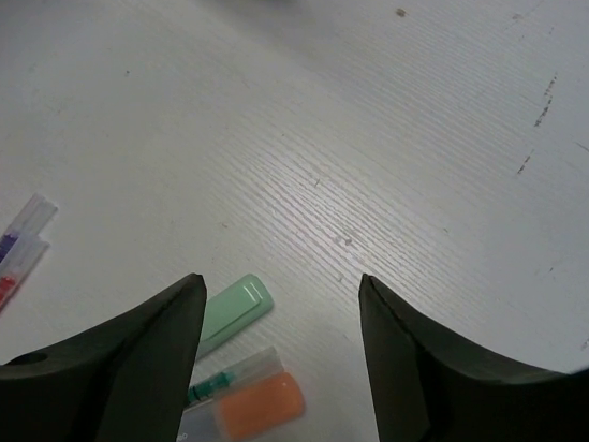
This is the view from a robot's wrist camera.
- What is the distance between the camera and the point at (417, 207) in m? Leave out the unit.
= 0.250
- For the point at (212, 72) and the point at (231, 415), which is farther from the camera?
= point at (212, 72)
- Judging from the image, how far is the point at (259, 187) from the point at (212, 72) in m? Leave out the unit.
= 0.087
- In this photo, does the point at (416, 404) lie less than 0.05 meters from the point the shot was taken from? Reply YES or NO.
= NO
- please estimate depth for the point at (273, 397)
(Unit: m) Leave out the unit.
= 0.218
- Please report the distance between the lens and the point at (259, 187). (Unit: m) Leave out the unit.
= 0.262
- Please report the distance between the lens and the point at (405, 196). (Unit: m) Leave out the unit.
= 0.252
